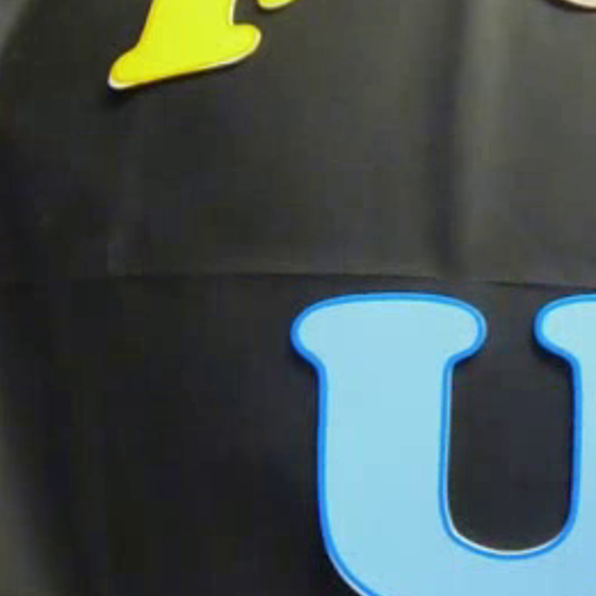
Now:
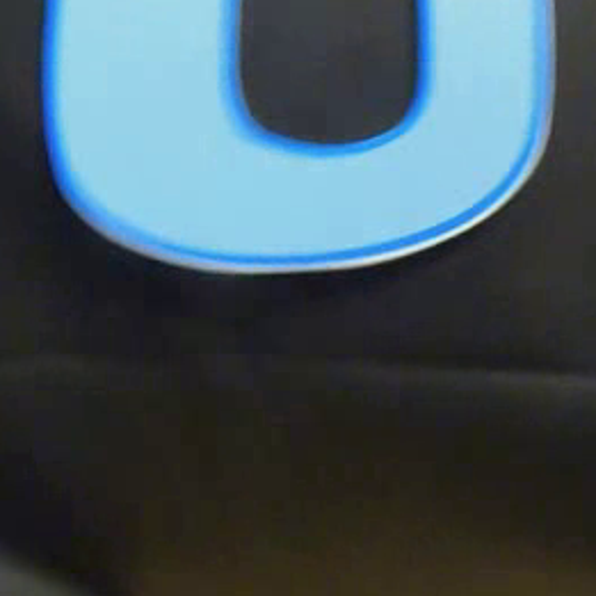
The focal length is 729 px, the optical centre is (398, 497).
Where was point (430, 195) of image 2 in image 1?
[570, 591]
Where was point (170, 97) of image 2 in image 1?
[402, 501]
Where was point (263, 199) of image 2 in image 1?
[460, 584]
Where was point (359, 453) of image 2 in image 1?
out of view
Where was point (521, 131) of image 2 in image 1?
out of view
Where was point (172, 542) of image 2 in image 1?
out of view
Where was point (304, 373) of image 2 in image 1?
out of view
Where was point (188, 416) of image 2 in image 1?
out of view
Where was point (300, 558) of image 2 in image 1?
out of view
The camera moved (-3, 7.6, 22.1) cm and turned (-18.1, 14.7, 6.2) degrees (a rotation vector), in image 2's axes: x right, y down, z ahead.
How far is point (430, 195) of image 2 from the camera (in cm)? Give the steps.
Match in image 1: (570, 591)
Lens distortion: too large to triangulate
Depth ≈ 37.6 cm
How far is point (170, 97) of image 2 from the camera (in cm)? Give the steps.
Match in image 1: (402, 501)
Lens distortion: too large to triangulate
Depth ≈ 34.4 cm
